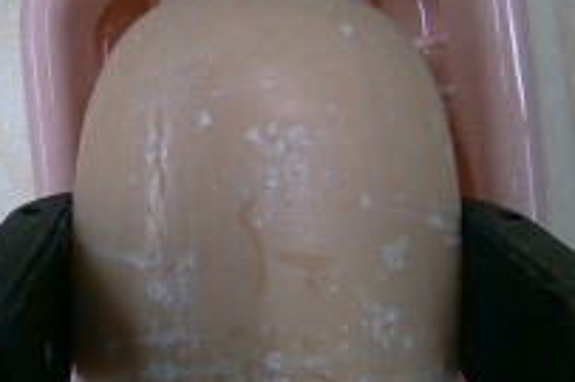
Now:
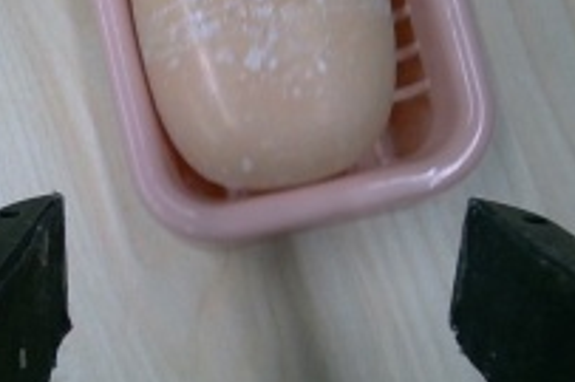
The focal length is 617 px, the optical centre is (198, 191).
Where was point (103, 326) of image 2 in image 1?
out of view
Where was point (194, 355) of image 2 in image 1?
out of view
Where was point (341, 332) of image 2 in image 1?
out of view
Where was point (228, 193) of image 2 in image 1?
out of view
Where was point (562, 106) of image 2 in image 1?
out of view
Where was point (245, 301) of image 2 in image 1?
out of view
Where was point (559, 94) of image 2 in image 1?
out of view
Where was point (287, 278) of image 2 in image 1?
out of view
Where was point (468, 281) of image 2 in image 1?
on the gripper
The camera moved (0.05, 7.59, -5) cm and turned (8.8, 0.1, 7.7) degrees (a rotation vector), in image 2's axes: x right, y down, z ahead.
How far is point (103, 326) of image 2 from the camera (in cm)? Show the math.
Same point in image 1: out of view, so can't triangulate
Depth by eye ≈ 16.9 cm
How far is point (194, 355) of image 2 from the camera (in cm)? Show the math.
Same point in image 1: out of view, so can't triangulate
Depth by eye ≈ 16.7 cm
